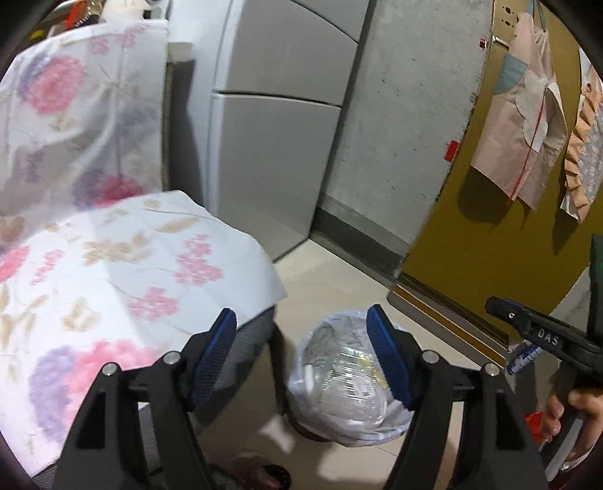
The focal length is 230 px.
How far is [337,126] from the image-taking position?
82.7cm

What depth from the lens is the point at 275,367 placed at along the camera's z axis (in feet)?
0.86

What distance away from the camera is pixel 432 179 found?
2.329 feet

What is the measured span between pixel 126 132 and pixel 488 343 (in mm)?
1356

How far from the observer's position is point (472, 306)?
748 millimetres

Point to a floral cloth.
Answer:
[94,264]

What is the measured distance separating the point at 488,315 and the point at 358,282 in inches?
24.24

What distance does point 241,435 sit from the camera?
1.389 ft

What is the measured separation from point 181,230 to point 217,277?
9.2cm

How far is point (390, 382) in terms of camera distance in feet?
0.26

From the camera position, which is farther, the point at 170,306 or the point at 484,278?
the point at 484,278

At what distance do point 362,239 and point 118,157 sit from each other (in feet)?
3.06

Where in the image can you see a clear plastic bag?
[349,411]

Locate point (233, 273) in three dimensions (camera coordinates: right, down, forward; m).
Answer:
(-0.061, 0.018, 0.205)

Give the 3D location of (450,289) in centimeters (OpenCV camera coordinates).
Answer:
(60.0, 13.9, 78.4)

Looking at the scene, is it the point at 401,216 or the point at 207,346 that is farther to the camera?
the point at 401,216

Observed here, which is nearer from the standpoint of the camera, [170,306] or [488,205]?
[170,306]

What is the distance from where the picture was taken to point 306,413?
291 mm

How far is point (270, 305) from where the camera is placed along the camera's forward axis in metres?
0.20

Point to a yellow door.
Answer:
(509,245)
